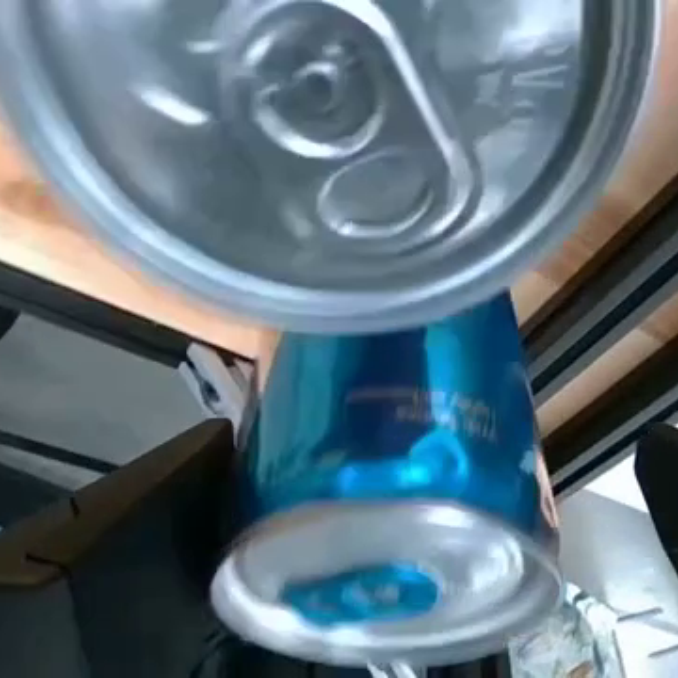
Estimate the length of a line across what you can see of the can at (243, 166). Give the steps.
Real span ≈ 5.1 cm
Endpoints: (38, 166), (613, 166)
Span in the image = 613 − 38 = 575 px
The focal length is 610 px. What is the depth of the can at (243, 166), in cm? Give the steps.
Distance = focal length × real span / span in the image = 610 × 5.1 / 575 = 5.4 cm
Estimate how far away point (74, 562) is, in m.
0.06
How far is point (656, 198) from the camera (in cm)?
19.6
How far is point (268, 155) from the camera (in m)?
0.05
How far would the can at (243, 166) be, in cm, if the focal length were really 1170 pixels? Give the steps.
Distance = focal length × real span / span in the image = 1170 × 5.1 / 575 = 10.4 cm
